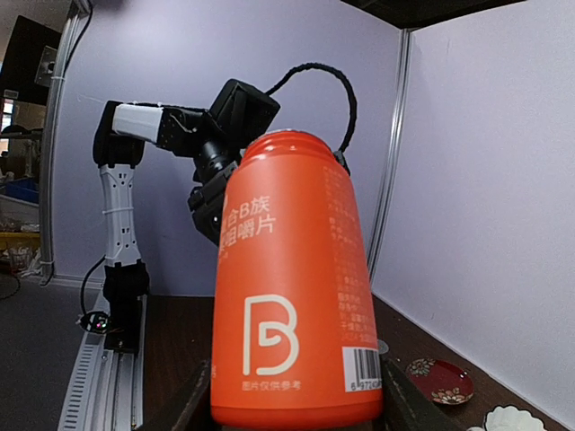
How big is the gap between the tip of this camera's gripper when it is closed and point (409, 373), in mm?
576

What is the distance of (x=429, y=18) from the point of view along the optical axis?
2332 mm

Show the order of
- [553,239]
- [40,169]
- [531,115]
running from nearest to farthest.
[553,239] → [531,115] → [40,169]

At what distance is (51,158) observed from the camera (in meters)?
0.589

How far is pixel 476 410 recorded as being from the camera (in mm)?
426

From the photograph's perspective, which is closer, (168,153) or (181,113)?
(181,113)

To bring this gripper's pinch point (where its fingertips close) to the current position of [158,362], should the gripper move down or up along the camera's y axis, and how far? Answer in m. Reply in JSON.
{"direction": "down", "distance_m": 0.221}

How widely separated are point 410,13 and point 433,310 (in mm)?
3040

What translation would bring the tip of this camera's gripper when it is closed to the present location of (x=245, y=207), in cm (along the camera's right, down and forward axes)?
(-1.6, -5.6, 0.3)

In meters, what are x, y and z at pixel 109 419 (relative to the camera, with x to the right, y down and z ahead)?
(-0.264, 0.298, 0.314)

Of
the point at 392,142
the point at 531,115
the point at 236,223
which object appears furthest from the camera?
the point at 392,142

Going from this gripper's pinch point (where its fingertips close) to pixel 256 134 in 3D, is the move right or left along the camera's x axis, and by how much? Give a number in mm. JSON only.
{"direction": "left", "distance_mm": 39}

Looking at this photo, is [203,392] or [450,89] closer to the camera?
[203,392]

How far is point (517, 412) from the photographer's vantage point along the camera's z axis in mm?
359

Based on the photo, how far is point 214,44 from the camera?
69.1 cm

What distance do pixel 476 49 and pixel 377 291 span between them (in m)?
0.836

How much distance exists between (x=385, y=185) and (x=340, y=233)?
3.163ft

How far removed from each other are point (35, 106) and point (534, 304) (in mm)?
1359

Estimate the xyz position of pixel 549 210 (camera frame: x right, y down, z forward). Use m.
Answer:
(0.553, -0.006, 0.492)

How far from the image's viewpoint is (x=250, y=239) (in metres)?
0.088

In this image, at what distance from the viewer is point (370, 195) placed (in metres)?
1.002

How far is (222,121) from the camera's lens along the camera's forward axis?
0.319m

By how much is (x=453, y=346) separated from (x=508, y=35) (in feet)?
2.708

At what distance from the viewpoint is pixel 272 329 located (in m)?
0.071

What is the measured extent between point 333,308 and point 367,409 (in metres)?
0.029

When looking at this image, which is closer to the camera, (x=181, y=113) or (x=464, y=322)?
(x=181, y=113)

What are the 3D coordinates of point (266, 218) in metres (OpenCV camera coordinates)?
(-0.007, 0.002, 0.090)
